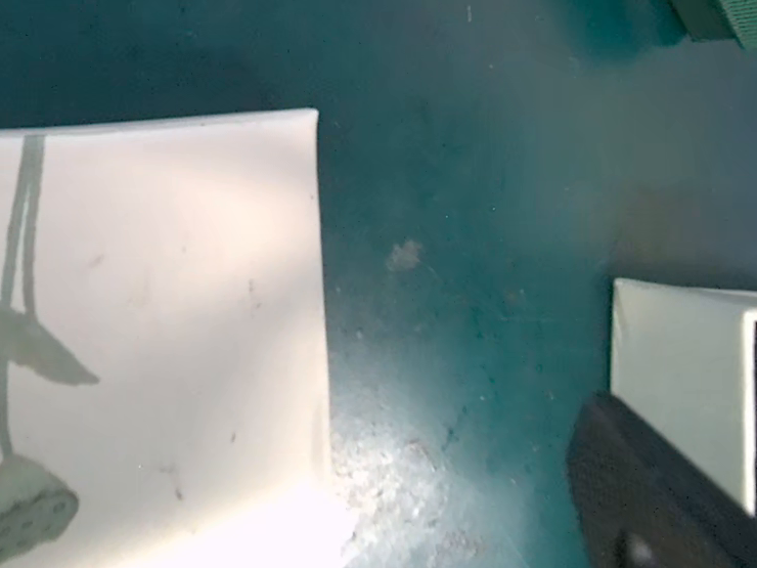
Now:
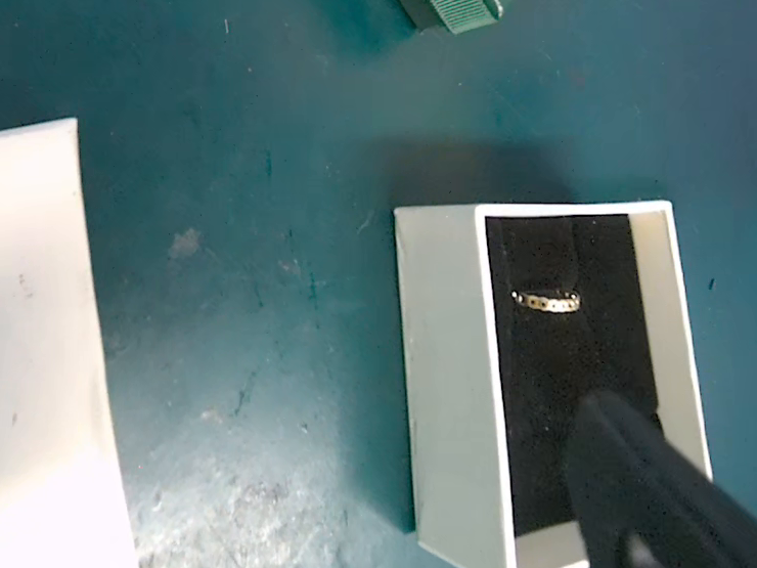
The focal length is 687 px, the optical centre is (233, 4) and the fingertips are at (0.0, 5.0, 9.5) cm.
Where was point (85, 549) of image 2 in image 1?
out of view
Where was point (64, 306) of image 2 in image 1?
[293, 322]
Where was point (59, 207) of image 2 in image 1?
[295, 209]
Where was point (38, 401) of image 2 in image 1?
[258, 422]
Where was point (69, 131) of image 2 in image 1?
[309, 124]
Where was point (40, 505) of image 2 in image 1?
[254, 533]
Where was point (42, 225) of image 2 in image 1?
[275, 227]
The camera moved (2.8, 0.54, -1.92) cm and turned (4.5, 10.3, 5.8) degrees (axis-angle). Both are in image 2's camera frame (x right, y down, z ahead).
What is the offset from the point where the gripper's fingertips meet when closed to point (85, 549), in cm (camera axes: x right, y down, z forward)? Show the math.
Match in image 1: out of view, so can't triangulate
Estimated depth ≈ 12.9 cm
Right of the camera ≈ -2.8 cm
Down from the camera ≈ 9.6 cm
From the fingertips = (right, down, depth) − fingertips = (-2.8, 9.6, 12.9) − (0.0, 5.0, 9.5) = (-2.8, 4.6, 3.4) cm
If I closed now, would that point be between the fingertips? no
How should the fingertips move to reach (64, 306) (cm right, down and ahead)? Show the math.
Match in image 1: (293, 322)
Lens distortion: small
With the camera's turn undone = (293, 322) rotated by (-4.5, -10.3, -5.8) degrees = (205, 387)
Disparity in x = 205 − 64 = 141 px
Pixels from centre = 205 − 233 = -28 px
Depth = (focal length × move right − pixels from centre × move ahead) ÷ disparity = (687 × 2.8 − (-28) × (-1.92)) ÷ 141 = (1923.6 − 53.76) ÷ 141 = 1869.84 ÷ 141 = 13.3 cm
Right of the camera ≈ -3.3 cm
Down from the camera ≈ 5.4 cm
From the fingertips = (right, down, depth) − fingertips = (-3.3, 5.4, 13.3) − (0.0, 5.0, 9.5) = (-3.3, 0.4, 3.8) cm
If I closed now, would that point be between the fingertips? no
